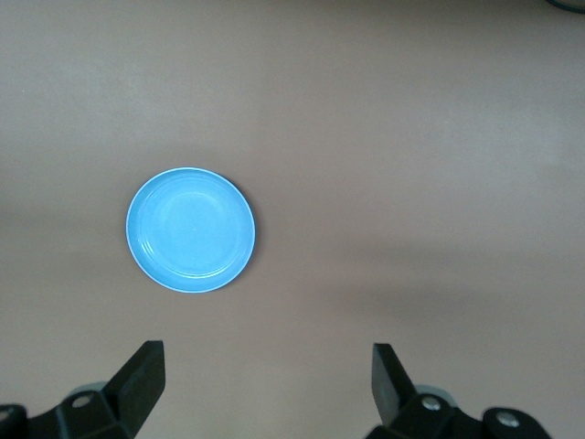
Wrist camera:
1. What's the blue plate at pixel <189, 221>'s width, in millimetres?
That'd be about 200 mm.
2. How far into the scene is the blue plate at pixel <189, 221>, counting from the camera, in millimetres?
About 564 mm.
